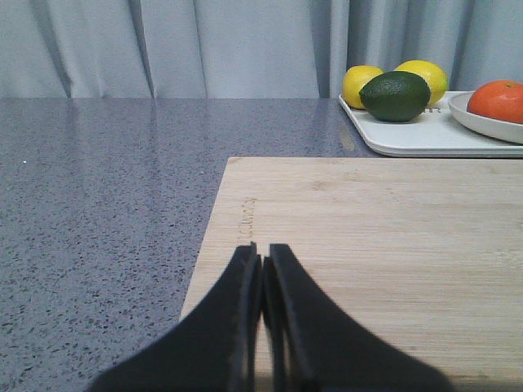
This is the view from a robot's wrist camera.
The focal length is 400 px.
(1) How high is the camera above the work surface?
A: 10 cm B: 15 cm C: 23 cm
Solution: B
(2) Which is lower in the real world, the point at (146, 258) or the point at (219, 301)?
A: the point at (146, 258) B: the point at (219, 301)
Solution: A
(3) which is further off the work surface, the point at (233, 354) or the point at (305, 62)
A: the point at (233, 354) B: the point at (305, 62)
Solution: A
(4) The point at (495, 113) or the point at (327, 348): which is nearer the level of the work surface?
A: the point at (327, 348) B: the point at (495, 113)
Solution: B
